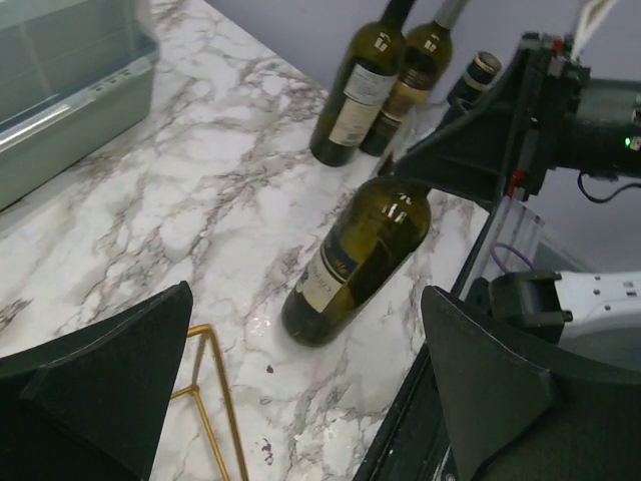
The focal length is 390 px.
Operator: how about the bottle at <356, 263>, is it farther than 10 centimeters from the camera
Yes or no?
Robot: yes
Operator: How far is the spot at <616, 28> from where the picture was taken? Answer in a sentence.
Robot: In camera coordinates, the spot at <616, 28> has a depth of 49.2 centimeters.
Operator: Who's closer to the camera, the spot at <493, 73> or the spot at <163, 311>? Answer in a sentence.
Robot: Of the spot at <493, 73> and the spot at <163, 311>, the shallower in depth is the spot at <163, 311>.
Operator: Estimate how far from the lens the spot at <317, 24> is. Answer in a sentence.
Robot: In camera coordinates, the spot at <317, 24> has a depth of 68.9 centimeters.
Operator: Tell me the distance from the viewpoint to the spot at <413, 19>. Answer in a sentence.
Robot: Along the camera's viewing axis, the spot at <413, 19> is 60.6 centimeters out.
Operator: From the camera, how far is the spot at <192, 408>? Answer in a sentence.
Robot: From where the picture was taken, the spot at <192, 408> is about 39.6 centimeters away.
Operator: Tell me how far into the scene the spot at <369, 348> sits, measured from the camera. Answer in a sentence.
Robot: The distance between the lens and the spot at <369, 348> is 49.0 centimeters.
